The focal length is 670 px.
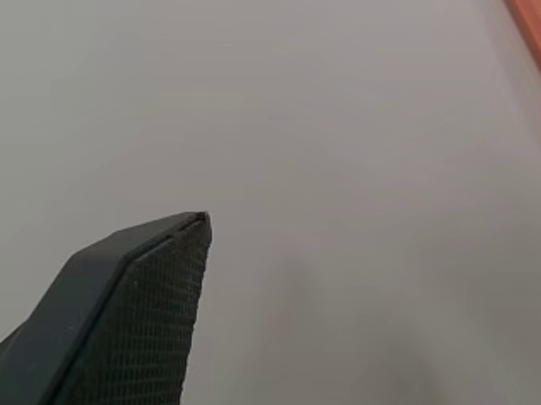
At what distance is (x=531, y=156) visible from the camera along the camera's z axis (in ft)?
0.500

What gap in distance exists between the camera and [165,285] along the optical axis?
8.7cm

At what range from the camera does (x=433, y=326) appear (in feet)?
0.429

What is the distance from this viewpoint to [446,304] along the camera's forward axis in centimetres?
13.3

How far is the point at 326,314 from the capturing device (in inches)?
5.40

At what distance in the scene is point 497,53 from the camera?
0.582 ft

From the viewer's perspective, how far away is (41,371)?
0.064 m

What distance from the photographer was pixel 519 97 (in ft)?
0.543

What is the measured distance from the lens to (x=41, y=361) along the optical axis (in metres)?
0.065
